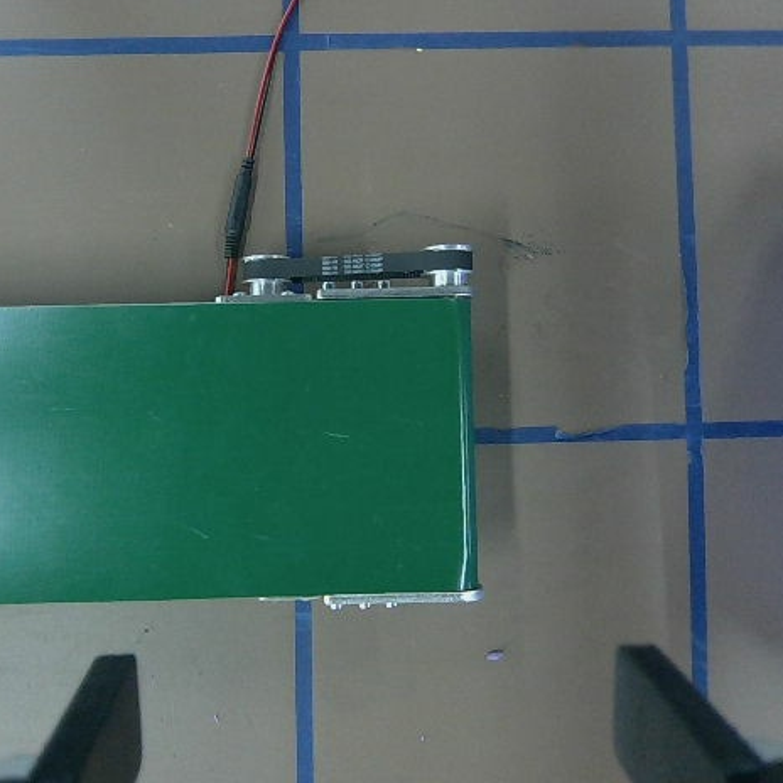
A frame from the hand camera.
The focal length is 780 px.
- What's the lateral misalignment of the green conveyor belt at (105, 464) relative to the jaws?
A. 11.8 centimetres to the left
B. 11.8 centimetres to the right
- A. 11.8 centimetres to the left
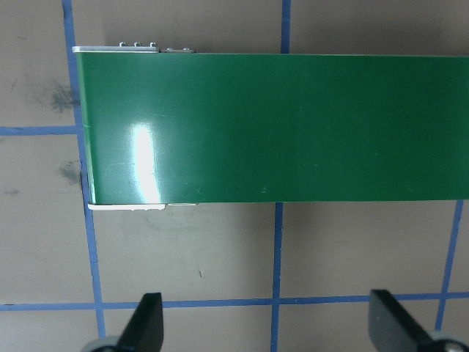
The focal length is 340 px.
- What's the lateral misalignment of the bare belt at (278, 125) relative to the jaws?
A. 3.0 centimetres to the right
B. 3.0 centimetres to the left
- A. 3.0 centimetres to the right
